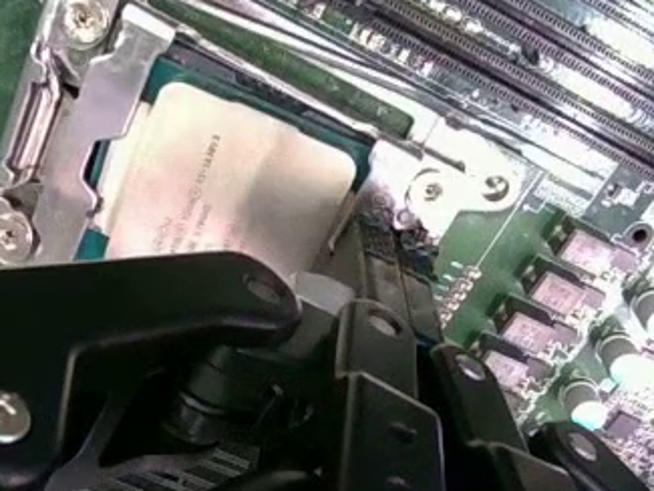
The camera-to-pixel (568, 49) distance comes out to 146 mm.
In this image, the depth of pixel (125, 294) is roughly 96 mm.
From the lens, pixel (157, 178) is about 150 mm away.
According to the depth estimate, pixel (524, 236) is 163 mm from the camera.
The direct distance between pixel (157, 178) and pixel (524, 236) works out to 73 mm.
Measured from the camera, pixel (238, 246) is 156 mm away.
